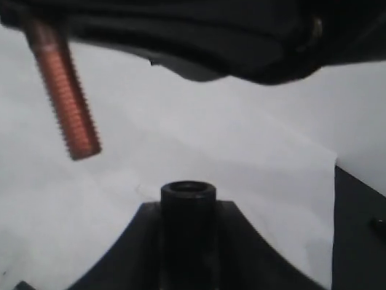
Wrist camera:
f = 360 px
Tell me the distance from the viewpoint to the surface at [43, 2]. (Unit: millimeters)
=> The depth is 78 mm.
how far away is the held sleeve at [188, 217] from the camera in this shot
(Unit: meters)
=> 0.10 m, roughly.
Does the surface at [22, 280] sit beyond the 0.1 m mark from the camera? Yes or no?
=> yes
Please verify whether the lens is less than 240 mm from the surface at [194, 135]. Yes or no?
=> no
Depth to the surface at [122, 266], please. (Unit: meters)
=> Close to 0.08 m.
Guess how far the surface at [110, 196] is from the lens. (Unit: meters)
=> 0.38 m from the camera.
